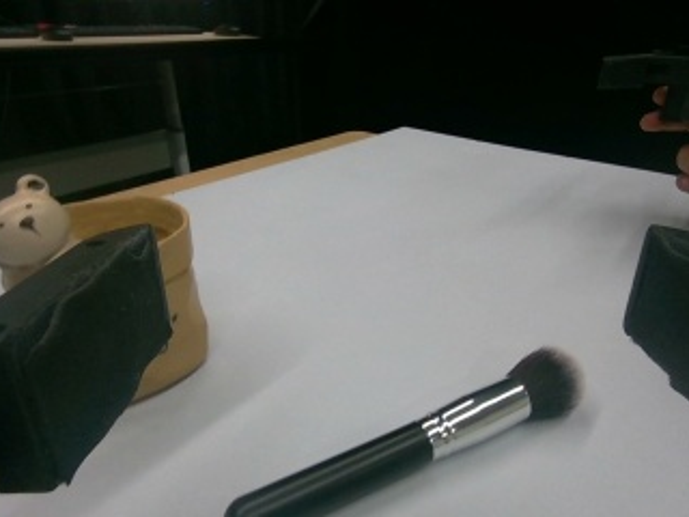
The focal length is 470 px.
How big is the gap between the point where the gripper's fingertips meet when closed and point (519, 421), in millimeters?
125

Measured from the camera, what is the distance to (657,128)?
367 mm

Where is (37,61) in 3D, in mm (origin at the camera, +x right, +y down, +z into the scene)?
(-645, -415, 1004)

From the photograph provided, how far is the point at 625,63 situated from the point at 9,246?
41.3cm

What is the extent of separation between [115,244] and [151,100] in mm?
2131

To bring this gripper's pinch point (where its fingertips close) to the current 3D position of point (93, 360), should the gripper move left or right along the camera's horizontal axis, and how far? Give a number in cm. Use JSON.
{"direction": "left", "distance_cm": 4.9}

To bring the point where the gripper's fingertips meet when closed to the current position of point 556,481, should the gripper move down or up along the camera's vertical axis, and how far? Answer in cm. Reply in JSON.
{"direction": "down", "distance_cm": 8.6}

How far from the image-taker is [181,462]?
0.623ft

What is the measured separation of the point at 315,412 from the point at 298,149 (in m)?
0.522

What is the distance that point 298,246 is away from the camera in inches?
14.32

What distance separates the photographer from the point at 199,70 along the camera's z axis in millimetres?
2286

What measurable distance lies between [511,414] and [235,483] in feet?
0.376

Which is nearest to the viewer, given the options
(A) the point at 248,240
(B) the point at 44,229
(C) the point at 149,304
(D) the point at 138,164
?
(C) the point at 149,304

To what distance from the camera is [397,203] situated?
0.446 metres

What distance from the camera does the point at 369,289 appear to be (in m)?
0.308

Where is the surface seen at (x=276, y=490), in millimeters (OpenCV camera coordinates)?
(-24, 81, 163)

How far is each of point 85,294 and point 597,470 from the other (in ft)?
0.655

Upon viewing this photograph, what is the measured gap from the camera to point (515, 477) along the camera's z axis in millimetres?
182

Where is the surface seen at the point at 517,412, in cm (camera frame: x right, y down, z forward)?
(7.3, 6.5, 19.4)

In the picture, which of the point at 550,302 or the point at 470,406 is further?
the point at 550,302

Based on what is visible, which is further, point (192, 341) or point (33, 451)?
point (192, 341)

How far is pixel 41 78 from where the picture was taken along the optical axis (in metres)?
1.624

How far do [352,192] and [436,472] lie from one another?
32.8cm

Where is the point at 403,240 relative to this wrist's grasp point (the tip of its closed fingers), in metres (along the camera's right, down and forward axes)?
(0.033, -0.017, 0.264)

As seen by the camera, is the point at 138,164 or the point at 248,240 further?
the point at 138,164

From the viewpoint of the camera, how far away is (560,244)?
0.369 metres

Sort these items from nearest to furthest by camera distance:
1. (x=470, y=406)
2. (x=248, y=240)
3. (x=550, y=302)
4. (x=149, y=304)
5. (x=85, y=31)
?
(x=149, y=304) → (x=470, y=406) → (x=550, y=302) → (x=248, y=240) → (x=85, y=31)
